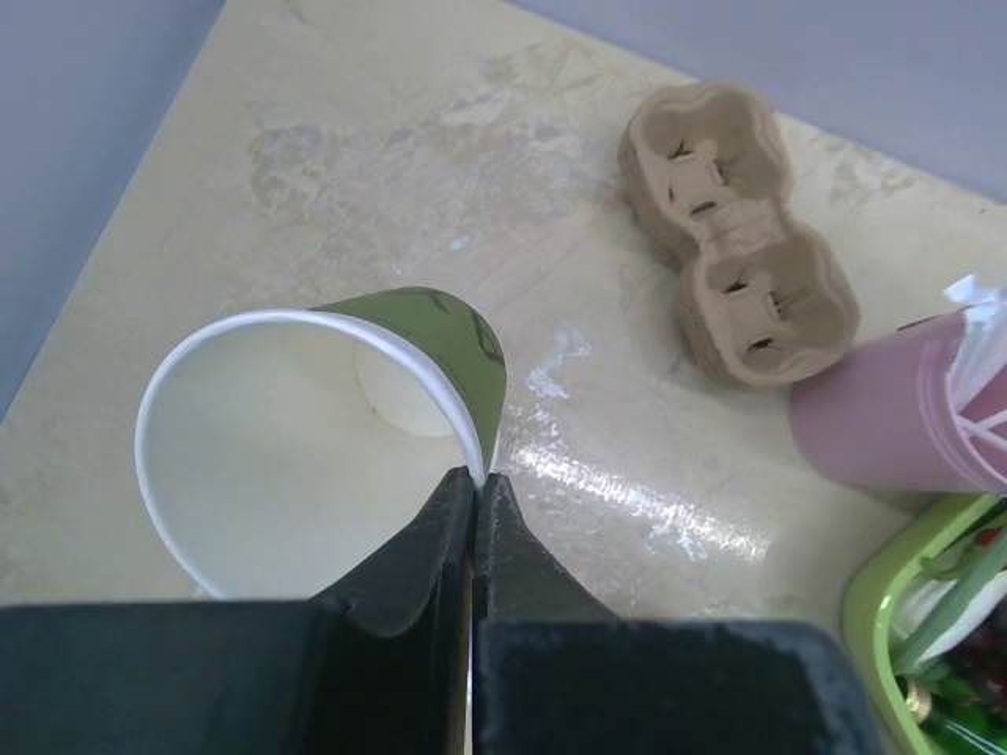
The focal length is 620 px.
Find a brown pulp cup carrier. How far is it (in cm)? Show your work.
Pixel: (767, 305)
Edges: (671, 86), (797, 380)
Size in the image = sqrt((797 - 671)^2 + (380 - 86)^2) = 320 px
True size: about 21.5 cm
Depth = focal length * true size / size in the image = 620 * 21.5 / 320 = 41.7 cm
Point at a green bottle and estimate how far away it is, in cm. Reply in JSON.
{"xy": [963, 730], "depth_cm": 39.7}
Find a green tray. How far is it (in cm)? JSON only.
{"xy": [878, 582], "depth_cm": 38.9}
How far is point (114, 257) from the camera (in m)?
0.447
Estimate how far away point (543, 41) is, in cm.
49.4
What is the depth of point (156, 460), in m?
0.149
